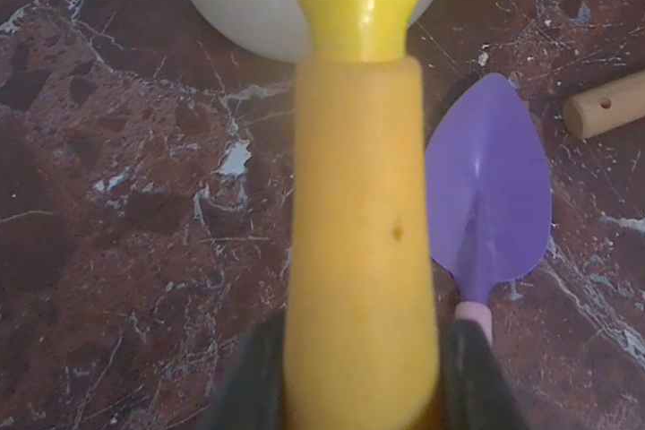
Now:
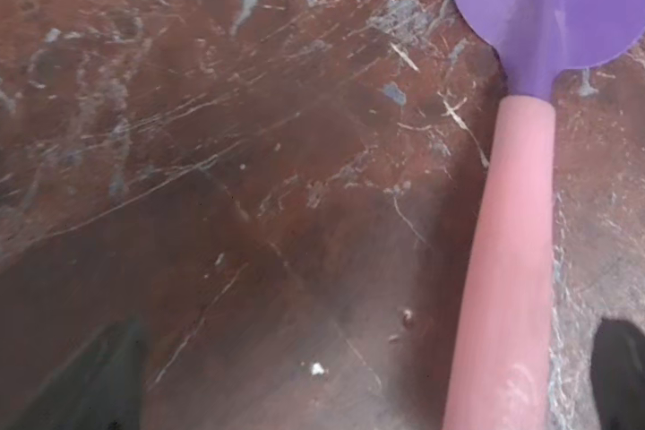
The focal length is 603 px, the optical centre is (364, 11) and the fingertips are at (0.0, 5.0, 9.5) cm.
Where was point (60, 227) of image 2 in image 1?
[173, 422]
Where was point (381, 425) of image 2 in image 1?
out of view
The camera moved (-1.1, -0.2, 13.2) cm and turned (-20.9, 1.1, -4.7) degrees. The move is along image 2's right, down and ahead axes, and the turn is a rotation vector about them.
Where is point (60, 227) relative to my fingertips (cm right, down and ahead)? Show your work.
Same point in image 1: (173, 422)
Lens distortion: small
With the camera's turn undone = (173, 422) rotated by (20.9, -1.1, 4.7) degrees = (169, 142)
Shift in x = 169 - 60 = 109 px
Pixels from centre = 169 - 364 = -195 px
Depth = (focal length × move right - pixels from centre × move ahead) / shift = (603 × (-1.1) - (-195) × 13.2) / 109 = (-663.3 - (-2574)) / 109 = 1910.7 / 109 = 17.5 cm
Right of the camera ≈ -8.8 cm
Down from the camera ≈ 5.9 cm
Offset = (right, down, depth) - fingertips = (-8.8, 5.9, 17.5) - (0.0, 5.0, 9.5) = (-8.8, 0.9, 8.0) cm
Between the fingers? no
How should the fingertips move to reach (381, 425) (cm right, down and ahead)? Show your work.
Same point in image 1: out of view, so can't triangulate
Estimated depth ≈ 17.3 cm
Right of the camera ≈ 0.5 cm
Down from the camera ≈ 11.1 cm
Offset = (right, down, depth) - fingertips = (0.5, 11.1, 17.3) - (0.0, 5.0, 9.5) = (0.5, 6.1, 7.8) cm
Between the fingers? no
